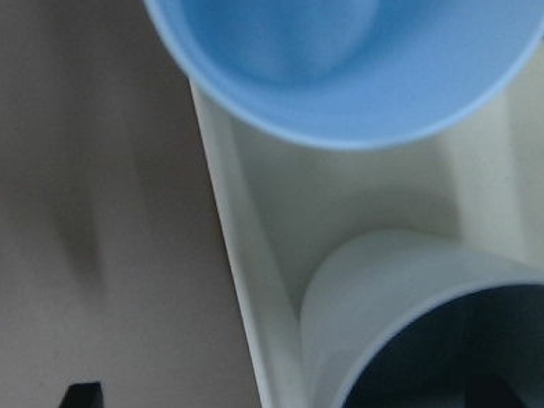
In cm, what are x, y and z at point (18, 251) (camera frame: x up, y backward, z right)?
(-1.4, -18.6, -7.5)

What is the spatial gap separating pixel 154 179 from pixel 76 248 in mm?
31

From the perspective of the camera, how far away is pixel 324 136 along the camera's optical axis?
10.7cm

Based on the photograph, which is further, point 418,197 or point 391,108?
point 418,197

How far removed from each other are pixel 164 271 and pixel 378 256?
0.209 ft

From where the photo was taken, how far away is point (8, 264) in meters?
0.187

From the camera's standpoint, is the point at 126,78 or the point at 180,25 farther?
the point at 126,78

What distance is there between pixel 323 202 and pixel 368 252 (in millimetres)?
22

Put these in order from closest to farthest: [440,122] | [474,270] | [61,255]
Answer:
[440,122] < [474,270] < [61,255]

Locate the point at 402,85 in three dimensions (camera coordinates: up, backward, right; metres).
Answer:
(0.025, -0.136, 0.027)

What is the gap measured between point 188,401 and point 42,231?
7.0 cm

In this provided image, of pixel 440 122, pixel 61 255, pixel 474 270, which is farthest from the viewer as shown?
pixel 61 255

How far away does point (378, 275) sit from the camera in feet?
0.546

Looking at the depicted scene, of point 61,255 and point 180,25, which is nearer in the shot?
point 180,25

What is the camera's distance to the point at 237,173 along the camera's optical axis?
0.618 feet

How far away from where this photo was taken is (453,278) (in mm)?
157

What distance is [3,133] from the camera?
0.179 metres

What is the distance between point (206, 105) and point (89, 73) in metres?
0.035

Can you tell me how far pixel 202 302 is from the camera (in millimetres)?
197

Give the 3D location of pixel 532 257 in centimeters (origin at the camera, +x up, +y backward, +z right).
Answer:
(-1.7, -20.6, 8.1)

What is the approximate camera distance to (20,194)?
7.21 inches

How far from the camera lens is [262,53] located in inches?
7.02

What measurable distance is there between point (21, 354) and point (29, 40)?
0.094 metres
